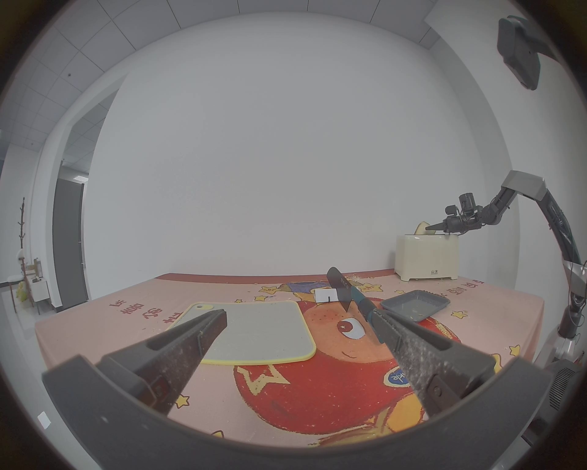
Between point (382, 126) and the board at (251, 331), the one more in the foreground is the board at (251, 331).
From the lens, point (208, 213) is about 61.5 centimetres away.
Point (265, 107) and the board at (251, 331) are 86.3 centimetres apart.
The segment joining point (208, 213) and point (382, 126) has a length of 93.5 centimetres.
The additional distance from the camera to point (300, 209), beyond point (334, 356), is 44.7 centimetres.
